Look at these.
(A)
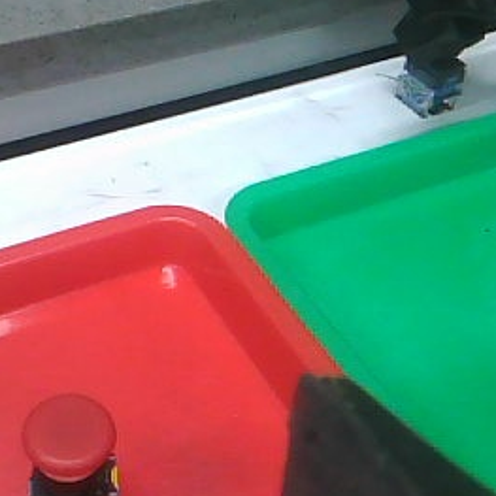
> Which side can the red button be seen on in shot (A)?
left
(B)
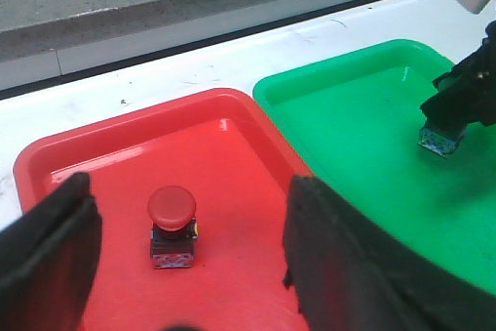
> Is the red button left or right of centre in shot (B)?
left
